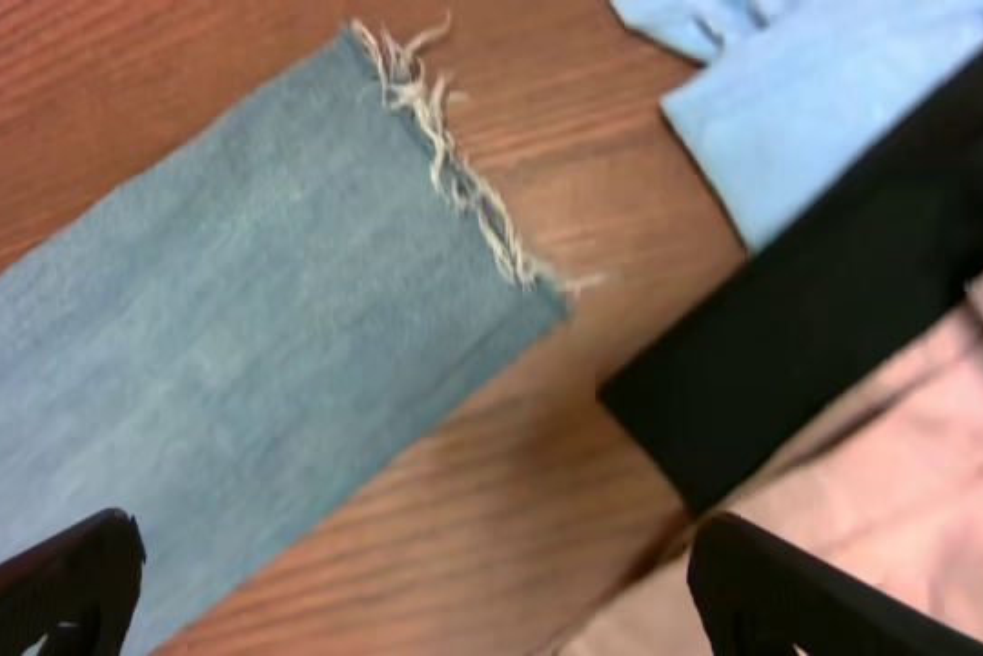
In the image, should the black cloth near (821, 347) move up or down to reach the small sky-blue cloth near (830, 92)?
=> Up
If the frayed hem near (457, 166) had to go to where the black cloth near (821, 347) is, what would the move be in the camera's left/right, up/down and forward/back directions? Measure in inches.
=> Right 4.7 in; down 2.8 in; back 1.5 in
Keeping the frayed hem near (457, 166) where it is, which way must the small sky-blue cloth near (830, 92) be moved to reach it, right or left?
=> Left
